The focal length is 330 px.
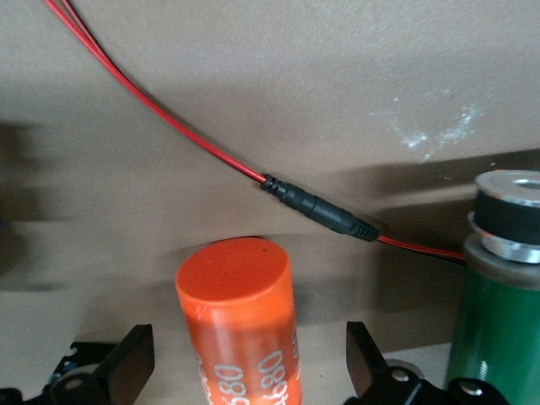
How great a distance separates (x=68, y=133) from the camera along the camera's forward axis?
0.126m

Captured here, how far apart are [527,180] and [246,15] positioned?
10.8 centimetres

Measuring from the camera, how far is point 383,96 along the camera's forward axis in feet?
0.442

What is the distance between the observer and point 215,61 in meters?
0.122

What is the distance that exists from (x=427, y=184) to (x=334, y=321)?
0.285ft

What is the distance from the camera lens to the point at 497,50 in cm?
13.3

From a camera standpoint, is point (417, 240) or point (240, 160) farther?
point (417, 240)

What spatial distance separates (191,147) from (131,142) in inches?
0.92

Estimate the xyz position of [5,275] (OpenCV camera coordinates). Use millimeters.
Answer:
(-120, 31, 146)

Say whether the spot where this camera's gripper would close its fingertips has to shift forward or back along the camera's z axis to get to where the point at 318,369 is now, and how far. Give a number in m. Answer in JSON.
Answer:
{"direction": "forward", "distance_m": 0.028}

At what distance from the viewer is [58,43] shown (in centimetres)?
11.4

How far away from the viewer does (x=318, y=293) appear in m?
0.170

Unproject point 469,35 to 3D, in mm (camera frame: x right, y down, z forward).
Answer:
(79, -68, 129)

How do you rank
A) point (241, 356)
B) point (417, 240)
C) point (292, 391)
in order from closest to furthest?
1. point (241, 356)
2. point (292, 391)
3. point (417, 240)

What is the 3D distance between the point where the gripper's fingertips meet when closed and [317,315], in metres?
0.037

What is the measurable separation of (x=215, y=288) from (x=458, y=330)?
9.0 cm

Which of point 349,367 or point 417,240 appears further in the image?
point 417,240

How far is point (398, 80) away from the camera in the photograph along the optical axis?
13.3 centimetres

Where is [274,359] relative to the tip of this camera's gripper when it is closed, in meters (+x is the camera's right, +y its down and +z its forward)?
(0.011, -0.002, -0.036)

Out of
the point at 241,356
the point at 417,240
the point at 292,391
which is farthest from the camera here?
the point at 417,240

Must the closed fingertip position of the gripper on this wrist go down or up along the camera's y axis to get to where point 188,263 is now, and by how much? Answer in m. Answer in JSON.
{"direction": "up", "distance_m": 0.038}

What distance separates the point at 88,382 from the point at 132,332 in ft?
0.112

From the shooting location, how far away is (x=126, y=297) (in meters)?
0.158

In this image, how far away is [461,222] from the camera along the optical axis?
0.163m

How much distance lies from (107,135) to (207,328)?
0.275 feet

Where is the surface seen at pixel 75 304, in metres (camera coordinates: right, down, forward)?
(-0.095, 0.047, 0.156)
